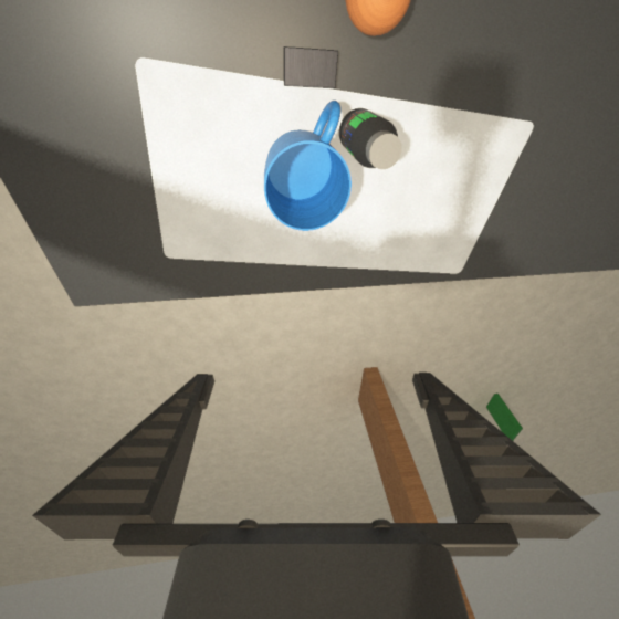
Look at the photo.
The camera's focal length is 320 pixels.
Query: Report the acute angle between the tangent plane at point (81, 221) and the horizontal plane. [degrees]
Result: 0
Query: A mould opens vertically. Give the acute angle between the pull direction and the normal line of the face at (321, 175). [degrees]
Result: 0
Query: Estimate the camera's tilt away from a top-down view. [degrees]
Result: 40
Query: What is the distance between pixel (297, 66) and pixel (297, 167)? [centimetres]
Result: 10
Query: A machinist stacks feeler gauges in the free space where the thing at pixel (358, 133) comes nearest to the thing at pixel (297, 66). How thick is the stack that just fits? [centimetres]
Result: 3
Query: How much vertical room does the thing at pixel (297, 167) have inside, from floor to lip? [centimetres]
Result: 8
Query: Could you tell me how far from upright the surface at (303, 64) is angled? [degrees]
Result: 90
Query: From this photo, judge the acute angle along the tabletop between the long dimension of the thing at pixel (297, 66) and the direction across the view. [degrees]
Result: 3
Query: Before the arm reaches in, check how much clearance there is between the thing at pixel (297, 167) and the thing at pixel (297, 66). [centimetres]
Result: 2
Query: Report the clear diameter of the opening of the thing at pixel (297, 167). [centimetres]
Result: 8
